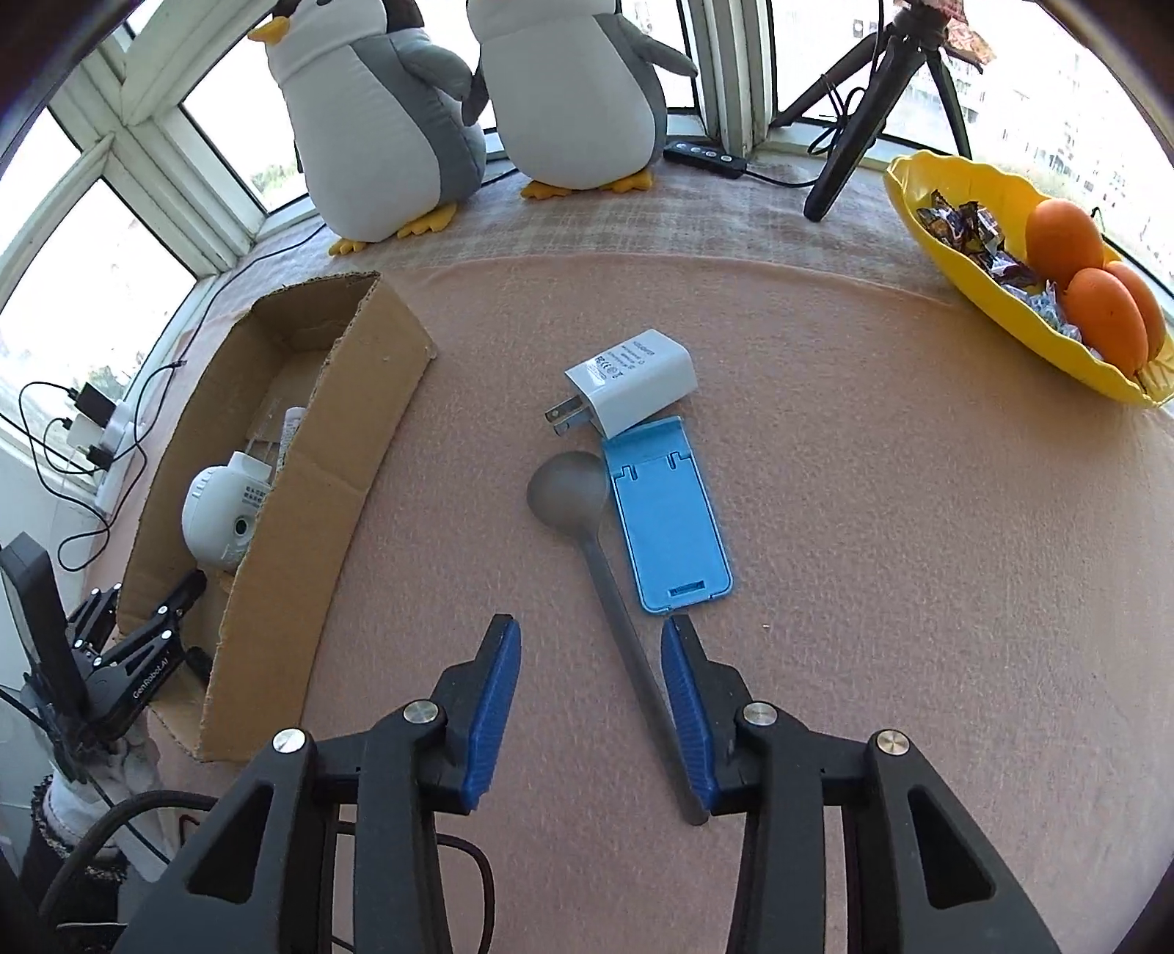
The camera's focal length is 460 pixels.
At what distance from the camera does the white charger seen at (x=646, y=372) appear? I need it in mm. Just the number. 175
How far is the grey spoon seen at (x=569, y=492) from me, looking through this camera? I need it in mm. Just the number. 193
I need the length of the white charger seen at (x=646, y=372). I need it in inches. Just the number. 2.6
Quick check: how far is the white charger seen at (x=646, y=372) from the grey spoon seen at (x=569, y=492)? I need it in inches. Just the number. 2.3
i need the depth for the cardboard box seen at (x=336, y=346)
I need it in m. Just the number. 0.173
